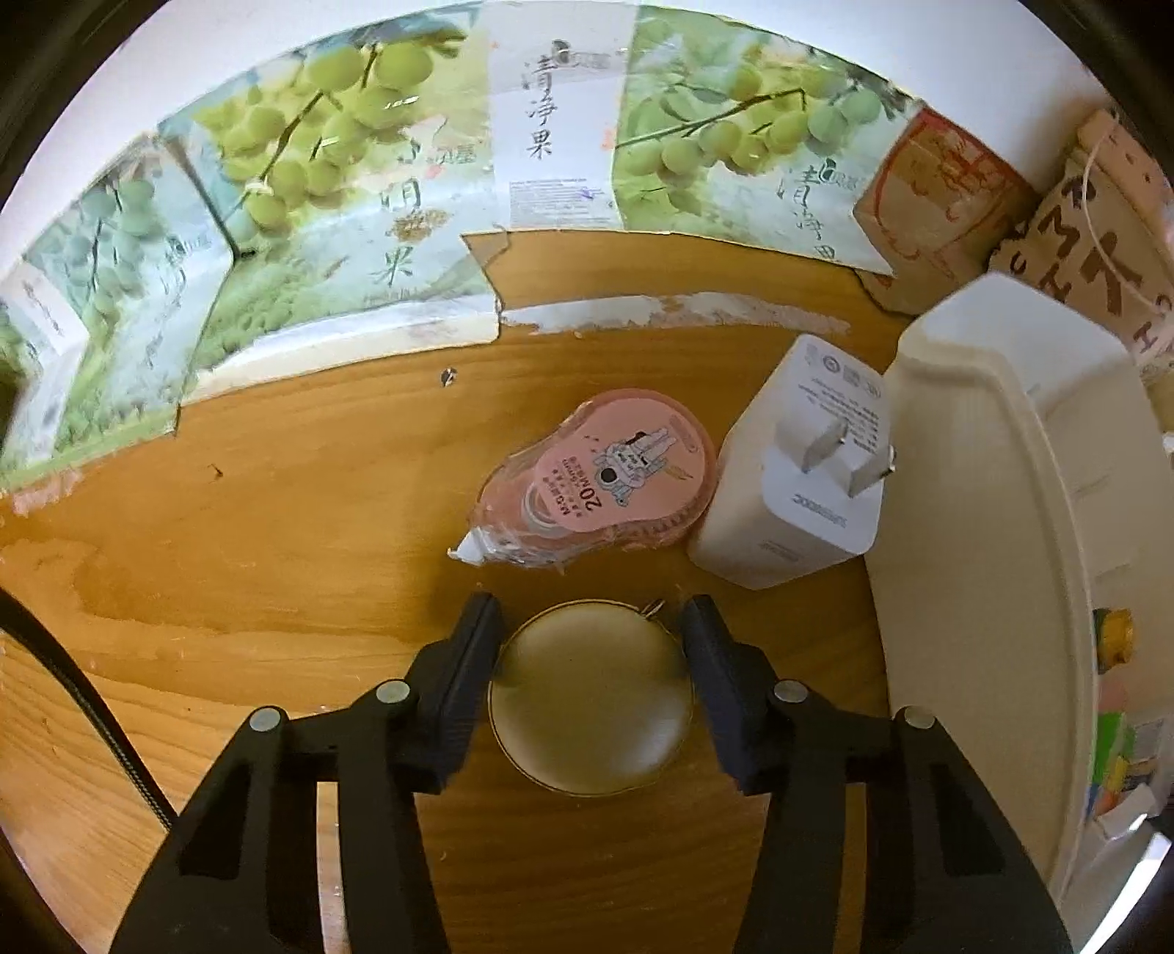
(1) Numbering them 1 and 2 from the left in this photo, which gets number 1, the pink correction tape or the white charger plug?
Solution: the pink correction tape
(2) If the photo were cut along a vertical line running between the white charger plug and the pink correction tape, which piece would hold the white charger plug, the left or right one?
Solution: right
